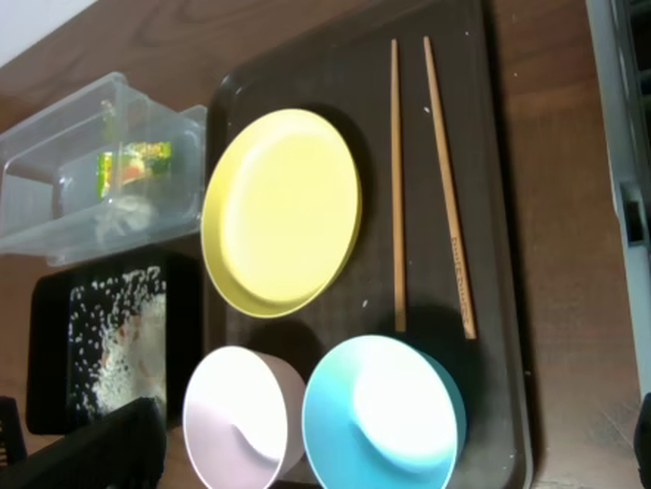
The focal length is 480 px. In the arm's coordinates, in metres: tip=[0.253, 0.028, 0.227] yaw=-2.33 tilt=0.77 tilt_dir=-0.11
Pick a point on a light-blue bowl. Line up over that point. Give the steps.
Light-blue bowl: at (383, 404)
Going straight down, the gripper lands at: (584, 370)
Gap right in the image ≈ -0.143 m
Gap up in the image ≈ -0.030 m
Image right, in the arm's axes = (cos(yaw), sin(yaw)) = (cos(-2.33), sin(-2.33)) = (-0.688, -0.725)
Image up, in the arm's axes = (-sin(yaw), cos(yaw)) = (0.725, -0.688)
Move = gap right × image right + gap up × image up = -0.143 × (-0.688, -0.725) + (-0.030) × (0.725, -0.688) = (0.077, 0.124) m
Target = tip + move = (0.253, 0.028) + (0.077, 0.124) = (0.330, 0.152) m
Length of the move = √(0.077² + 0.124²) = 0.146 m
Already lined up (within 0.02 m)? 0.146 ≥ 0.02, so no
